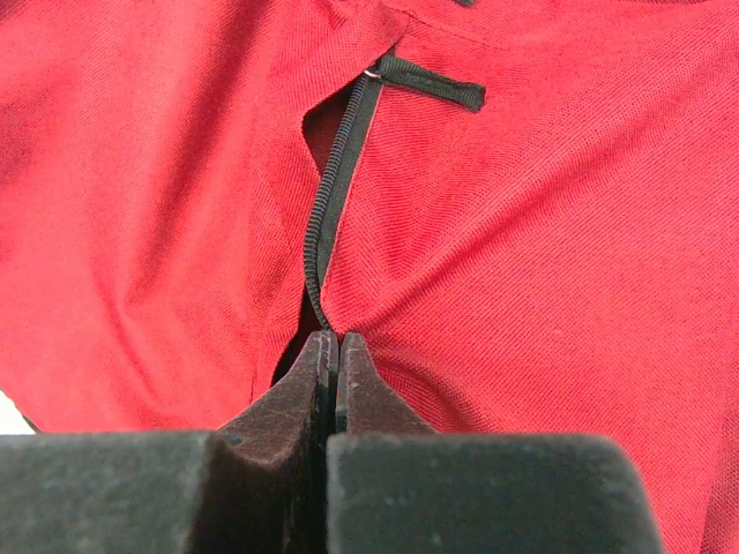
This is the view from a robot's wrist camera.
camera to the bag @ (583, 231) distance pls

19.3 cm

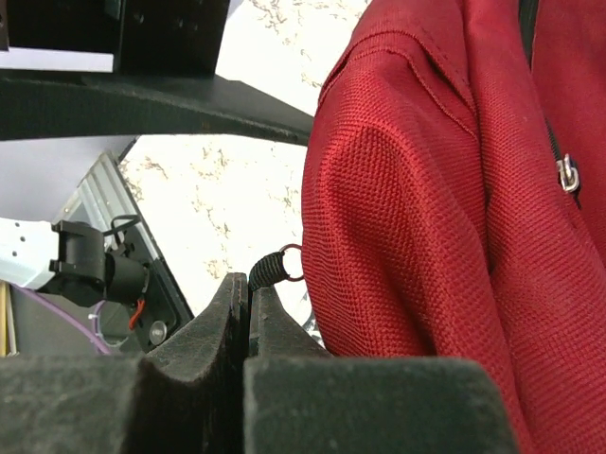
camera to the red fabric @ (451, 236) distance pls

8.9 cm

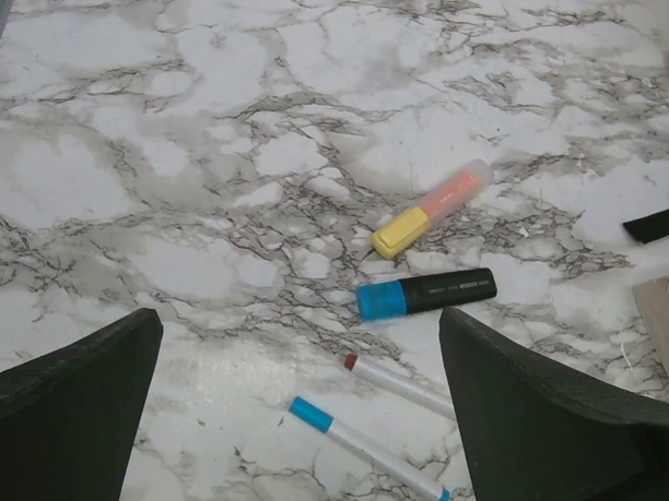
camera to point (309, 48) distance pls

43.2 cm

